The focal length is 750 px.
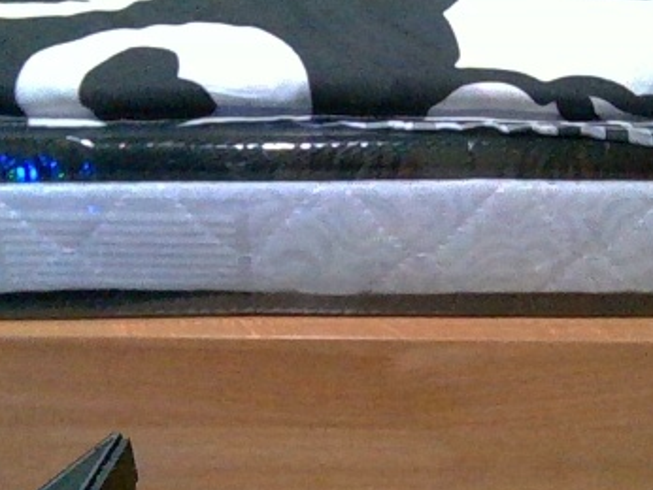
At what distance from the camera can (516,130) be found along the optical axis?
0.966 ft

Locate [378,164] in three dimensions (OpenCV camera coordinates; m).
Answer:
(0.021, -0.031, 0.297)

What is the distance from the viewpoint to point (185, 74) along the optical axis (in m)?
0.305

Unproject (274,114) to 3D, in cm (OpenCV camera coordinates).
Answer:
(-2.0, -5.2, 30.7)

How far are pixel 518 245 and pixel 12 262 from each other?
208mm

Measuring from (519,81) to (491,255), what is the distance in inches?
2.80

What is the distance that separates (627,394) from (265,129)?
0.189 meters

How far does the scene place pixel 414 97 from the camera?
0.302 m

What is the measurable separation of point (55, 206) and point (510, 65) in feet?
0.625

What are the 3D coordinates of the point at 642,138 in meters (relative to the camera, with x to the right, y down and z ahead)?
(0.125, -0.042, 0.293)

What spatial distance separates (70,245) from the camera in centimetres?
31.0

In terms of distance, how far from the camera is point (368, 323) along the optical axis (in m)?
0.317

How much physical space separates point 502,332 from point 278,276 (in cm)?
9.7

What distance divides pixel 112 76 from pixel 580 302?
0.215m

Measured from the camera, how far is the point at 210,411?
12.67 inches

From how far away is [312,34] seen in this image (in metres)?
0.333

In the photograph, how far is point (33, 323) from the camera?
1.047ft

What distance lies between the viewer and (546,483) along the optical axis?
1.105ft
